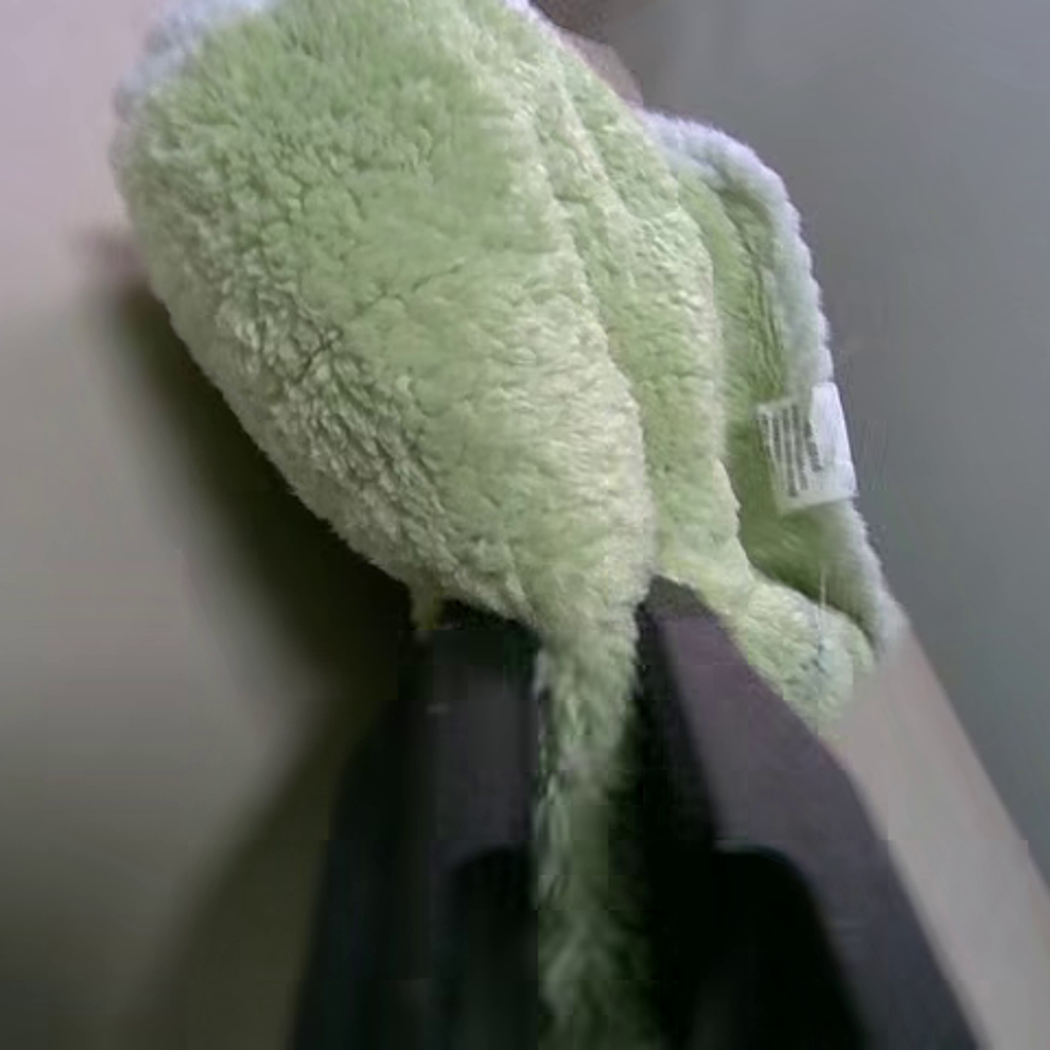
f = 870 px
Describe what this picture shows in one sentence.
A dark gripper pinches a fluffy light green cloth with a pale edge and a white label, held above a plain, light-coloured surface.

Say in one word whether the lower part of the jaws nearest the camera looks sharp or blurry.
Blurry

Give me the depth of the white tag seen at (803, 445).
about 0.134 m

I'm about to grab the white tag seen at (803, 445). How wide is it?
about 0.012 m

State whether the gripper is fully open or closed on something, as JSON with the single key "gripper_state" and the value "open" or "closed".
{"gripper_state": "closed"}

